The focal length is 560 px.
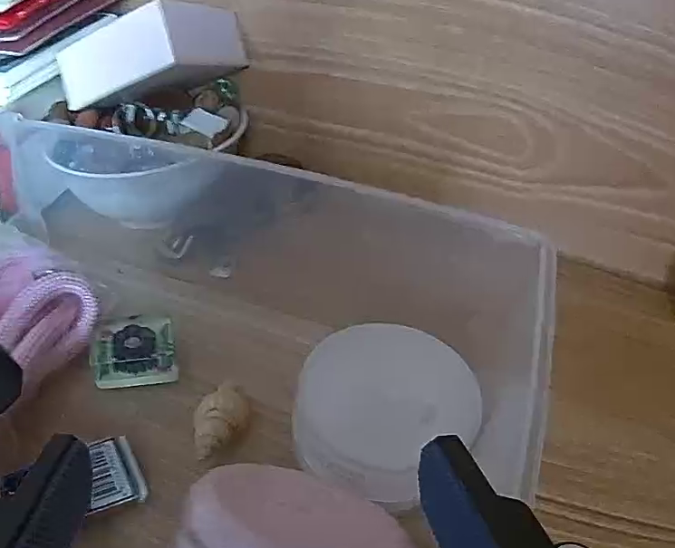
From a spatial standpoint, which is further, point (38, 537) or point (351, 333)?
point (351, 333)

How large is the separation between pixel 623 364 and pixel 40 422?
10.39 inches

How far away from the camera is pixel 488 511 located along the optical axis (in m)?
0.09

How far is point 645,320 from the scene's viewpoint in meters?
0.27

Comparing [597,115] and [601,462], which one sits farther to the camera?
[597,115]

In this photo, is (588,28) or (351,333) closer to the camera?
(351,333)

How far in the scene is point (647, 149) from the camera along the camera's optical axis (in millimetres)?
257

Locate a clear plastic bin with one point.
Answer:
(543, 338)

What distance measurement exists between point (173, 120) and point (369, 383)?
164 millimetres

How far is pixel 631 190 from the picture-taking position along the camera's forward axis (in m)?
0.27

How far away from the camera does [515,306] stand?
194 millimetres

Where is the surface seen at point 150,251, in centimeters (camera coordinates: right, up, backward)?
(-9.1, 1.2, -26.4)

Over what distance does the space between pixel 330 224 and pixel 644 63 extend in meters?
0.18

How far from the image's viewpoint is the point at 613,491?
0.638 ft

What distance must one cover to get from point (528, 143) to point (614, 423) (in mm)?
146

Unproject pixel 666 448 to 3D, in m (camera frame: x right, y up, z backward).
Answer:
(0.150, -0.074, -0.210)

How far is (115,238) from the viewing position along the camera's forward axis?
267mm

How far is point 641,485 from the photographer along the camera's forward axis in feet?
0.65
